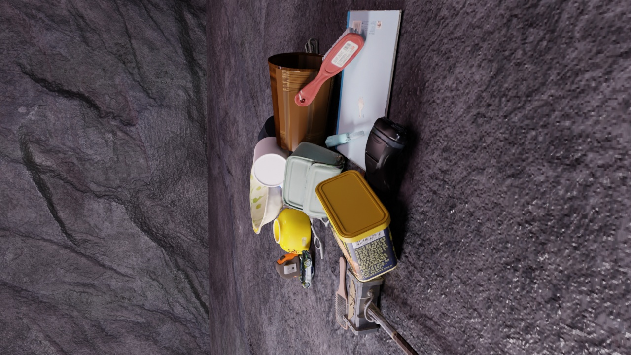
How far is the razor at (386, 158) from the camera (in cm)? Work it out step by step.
Edge pixels: (397, 123), (380, 199)
True size across the line of sight ~ 11.3 cm
Size in pixels = sqrt((397 - 380)**2 + (199 - 123)**2) = 78 px
Focal length ~ 450 px
Distance = focal length * true size / size in pixels = 450 * 11.3 / 78 = 65.2 cm
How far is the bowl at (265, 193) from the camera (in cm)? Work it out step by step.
Edge pixels: (263, 155), (258, 233)
True size across the line of sight ~ 19.2 cm
Size in pixels = sqrt((263 - 258)**2 + (233 - 155)**2) = 78 px
Distance = focal length * true size / size in pixels = 450 * 19.2 / 78 = 110.8 cm
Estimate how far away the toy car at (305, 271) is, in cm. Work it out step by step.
Edge pixels: (306, 250), (306, 288)
True size across the line of sight ~ 8.5 cm
Size in pixels = 288 - 250 = 38 px
Distance = focal length * true size / size in pixels = 450 * 8.5 / 38 = 100.7 cm
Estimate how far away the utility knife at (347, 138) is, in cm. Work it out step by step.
Edge pixels: (324, 142), (364, 134)
True size across the line of sight ~ 7.2 cm
Size in pixels = sqrt((364 - 324)**2 + (142 - 134)**2) = 41 px
Distance = focal length * true size / size in pixels = 450 * 7.2 / 41 = 79.0 cm
